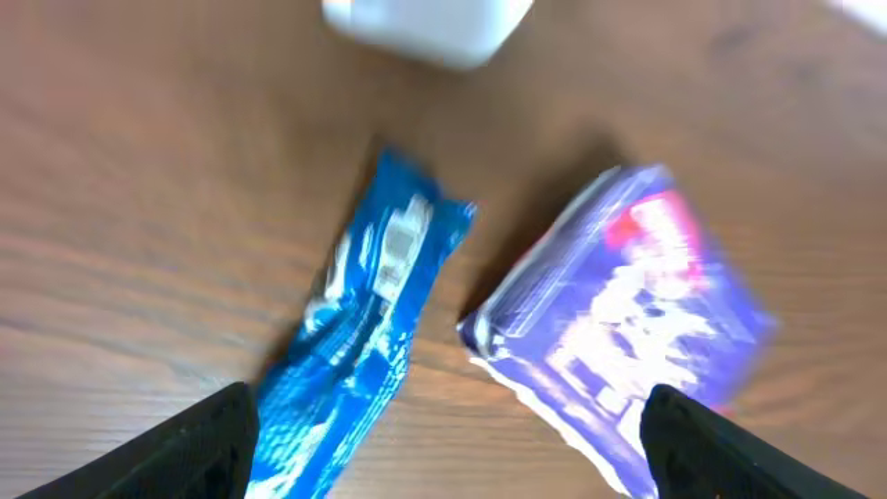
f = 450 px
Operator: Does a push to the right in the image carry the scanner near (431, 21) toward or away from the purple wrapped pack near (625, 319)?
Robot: toward
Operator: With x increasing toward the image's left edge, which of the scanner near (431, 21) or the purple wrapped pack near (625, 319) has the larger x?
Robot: the scanner
